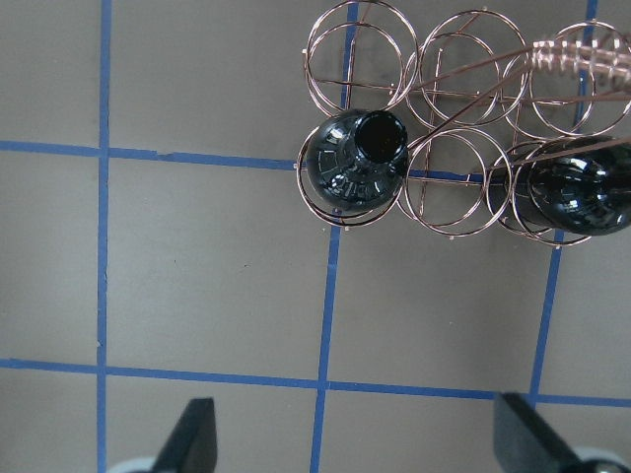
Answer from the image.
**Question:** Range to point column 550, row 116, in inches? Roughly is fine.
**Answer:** 18 inches

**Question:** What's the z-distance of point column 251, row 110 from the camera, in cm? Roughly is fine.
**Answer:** 46 centimetres

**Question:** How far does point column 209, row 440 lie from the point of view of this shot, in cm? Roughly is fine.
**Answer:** 14 centimetres

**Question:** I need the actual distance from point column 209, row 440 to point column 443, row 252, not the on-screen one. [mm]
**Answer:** 388 millimetres

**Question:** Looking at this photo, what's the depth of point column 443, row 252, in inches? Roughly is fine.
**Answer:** 19 inches

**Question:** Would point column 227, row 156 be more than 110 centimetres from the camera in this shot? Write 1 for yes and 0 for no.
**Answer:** 0

